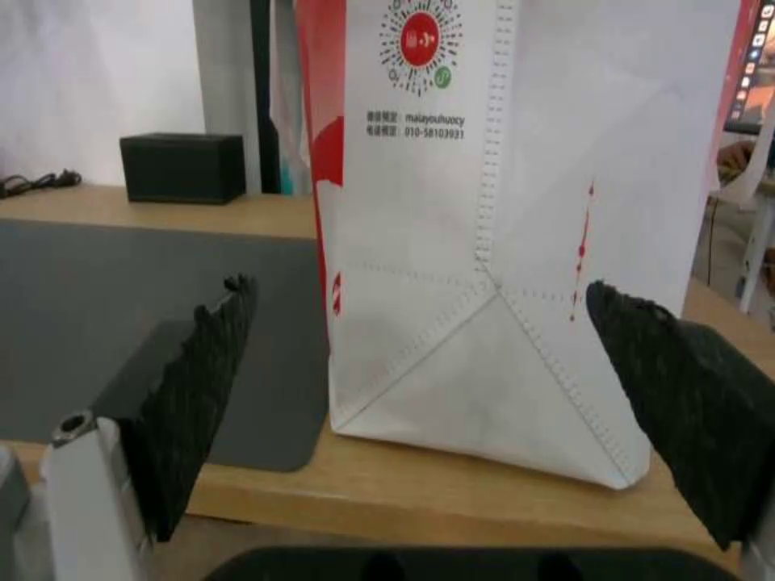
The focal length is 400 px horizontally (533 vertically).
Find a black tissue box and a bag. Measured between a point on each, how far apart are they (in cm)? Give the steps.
Black tissue box: pixel (184, 168), depth ≈ 76.3 cm
Bag: pixel (509, 150), depth ≈ 20.6 cm
Gap in the image plane ≈ 47.2 cm
Depth gap = 76.3 − 20.6 = 55.7 cm
Straight-line distance = √(gap in the image plane² + depth gap²) = √(47.2² + 55.7²) = 73.0 cm
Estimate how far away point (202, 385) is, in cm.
9.1
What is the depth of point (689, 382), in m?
0.085
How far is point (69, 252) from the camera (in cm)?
55.4
